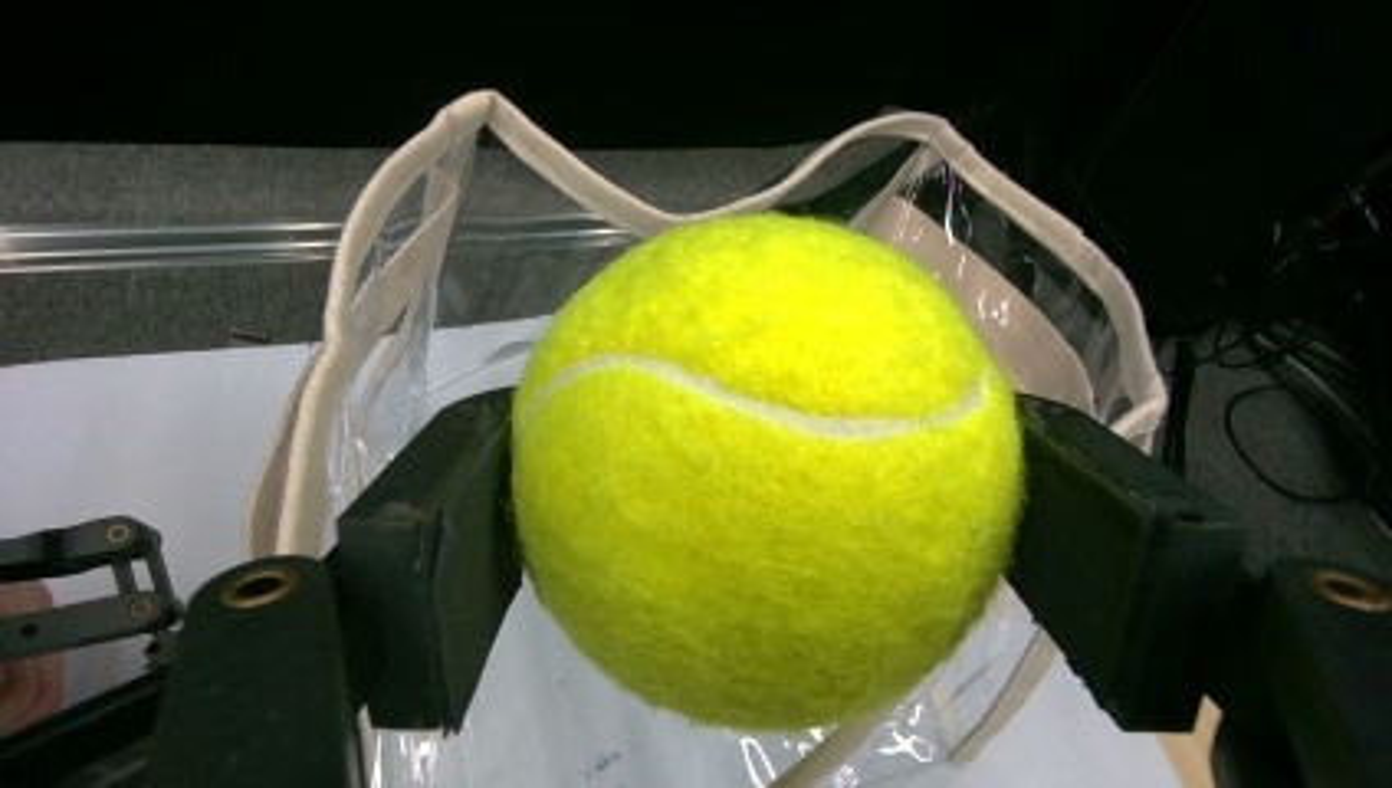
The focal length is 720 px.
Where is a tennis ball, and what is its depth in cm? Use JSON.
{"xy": [766, 471], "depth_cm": 6.8}
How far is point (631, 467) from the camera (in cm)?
7.2
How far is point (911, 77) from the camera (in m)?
1.29
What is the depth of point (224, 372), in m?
0.34
